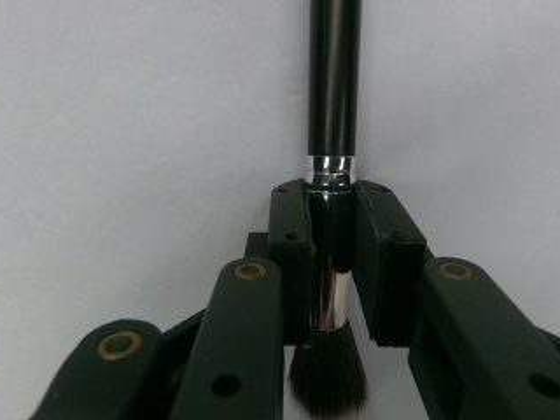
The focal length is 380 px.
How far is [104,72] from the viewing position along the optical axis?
0.103 metres

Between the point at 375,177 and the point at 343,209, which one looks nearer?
the point at 343,209

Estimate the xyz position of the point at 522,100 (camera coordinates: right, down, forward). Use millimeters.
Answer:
(66, -30, 101)

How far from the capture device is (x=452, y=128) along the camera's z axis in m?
0.103

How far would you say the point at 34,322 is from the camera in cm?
12.4

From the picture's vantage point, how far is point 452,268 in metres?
0.073

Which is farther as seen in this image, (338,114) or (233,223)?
(233,223)

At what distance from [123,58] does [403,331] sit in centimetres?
9.7

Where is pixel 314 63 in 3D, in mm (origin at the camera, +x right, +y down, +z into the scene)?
(7, -32, 82)

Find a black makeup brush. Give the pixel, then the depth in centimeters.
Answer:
(331, 86), 8.1 centimeters

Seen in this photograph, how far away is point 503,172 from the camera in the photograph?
106 millimetres

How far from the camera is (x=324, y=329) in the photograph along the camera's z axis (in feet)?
0.304

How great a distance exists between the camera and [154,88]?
0.104 meters

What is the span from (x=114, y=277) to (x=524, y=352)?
0.356 ft

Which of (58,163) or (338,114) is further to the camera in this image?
(58,163)

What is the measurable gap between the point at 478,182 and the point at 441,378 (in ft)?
0.206

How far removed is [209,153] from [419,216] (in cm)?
6.3

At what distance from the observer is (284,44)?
10.0 cm
